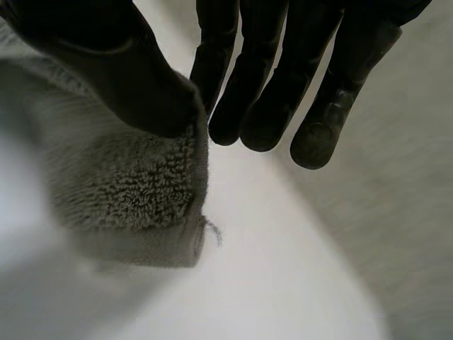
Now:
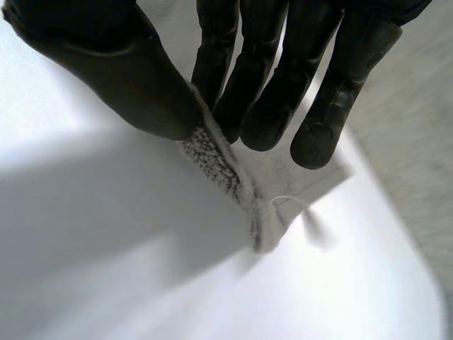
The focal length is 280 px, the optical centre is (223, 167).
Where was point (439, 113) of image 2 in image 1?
[347, 159]
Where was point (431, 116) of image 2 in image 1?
[341, 162]
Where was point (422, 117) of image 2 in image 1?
[335, 164]
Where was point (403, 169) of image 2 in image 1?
[328, 209]
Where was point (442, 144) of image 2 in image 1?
[353, 185]
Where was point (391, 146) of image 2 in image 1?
[316, 189]
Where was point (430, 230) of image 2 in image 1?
[358, 261]
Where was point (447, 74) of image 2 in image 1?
[346, 129]
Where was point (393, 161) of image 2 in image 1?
[319, 202]
